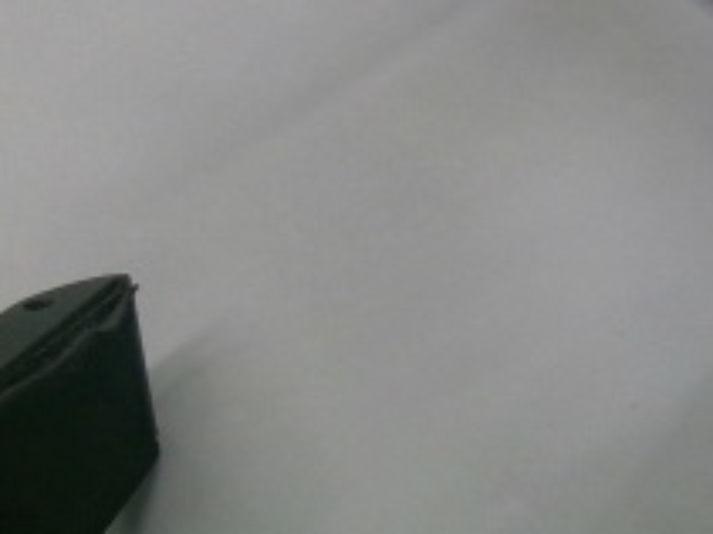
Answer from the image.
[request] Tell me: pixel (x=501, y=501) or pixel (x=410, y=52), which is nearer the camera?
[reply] pixel (x=501, y=501)
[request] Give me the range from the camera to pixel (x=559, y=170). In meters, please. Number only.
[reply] 0.112
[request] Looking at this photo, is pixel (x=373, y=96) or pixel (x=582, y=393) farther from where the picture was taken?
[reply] pixel (x=373, y=96)
